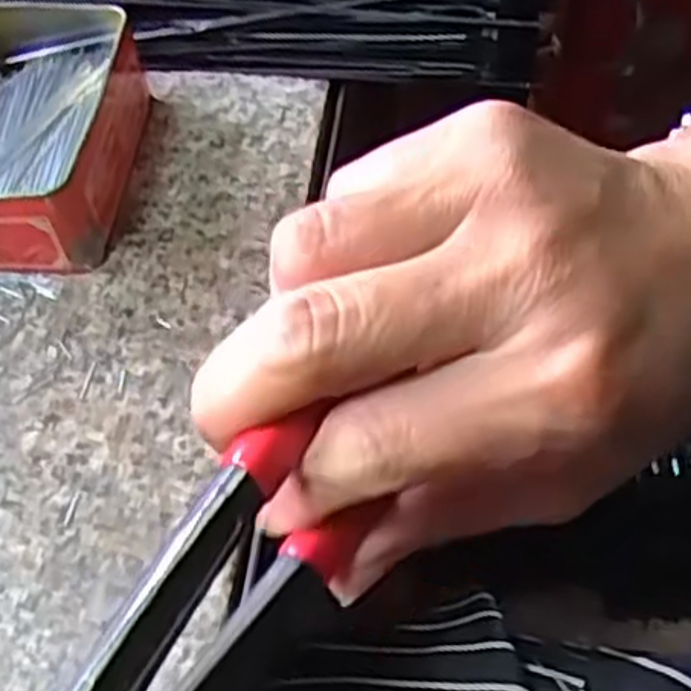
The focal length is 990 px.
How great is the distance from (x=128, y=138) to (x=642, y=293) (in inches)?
12.31

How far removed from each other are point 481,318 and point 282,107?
0.31 meters

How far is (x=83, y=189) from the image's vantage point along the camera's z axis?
0.40 m

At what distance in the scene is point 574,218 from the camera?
0.19 m

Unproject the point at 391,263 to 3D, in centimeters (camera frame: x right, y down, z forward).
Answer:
(0.8, -1.5, 18.2)

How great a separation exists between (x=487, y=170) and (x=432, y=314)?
35 mm

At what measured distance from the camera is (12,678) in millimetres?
320

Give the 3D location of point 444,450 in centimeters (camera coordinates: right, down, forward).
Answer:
(1.8, 1.9, 17.6)

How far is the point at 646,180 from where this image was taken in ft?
0.70

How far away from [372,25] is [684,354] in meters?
0.30

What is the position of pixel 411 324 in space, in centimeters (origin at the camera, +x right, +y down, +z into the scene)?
(1.1, -0.4, 17.2)

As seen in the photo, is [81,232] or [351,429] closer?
[351,429]

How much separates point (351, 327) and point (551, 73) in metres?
1.26

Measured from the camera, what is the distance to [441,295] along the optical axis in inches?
6.87

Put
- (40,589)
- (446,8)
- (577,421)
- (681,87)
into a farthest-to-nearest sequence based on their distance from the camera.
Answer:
(681,87)
(446,8)
(40,589)
(577,421)

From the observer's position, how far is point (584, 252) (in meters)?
0.18

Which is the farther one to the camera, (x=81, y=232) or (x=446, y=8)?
(x=446, y=8)

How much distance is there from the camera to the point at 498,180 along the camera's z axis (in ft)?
0.62

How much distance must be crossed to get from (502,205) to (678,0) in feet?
3.86

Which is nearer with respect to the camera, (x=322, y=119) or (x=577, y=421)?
(x=577, y=421)

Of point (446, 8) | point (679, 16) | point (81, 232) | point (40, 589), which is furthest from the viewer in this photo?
point (679, 16)

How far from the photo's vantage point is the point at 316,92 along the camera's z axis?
1.543 ft

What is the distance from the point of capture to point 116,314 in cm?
40.1
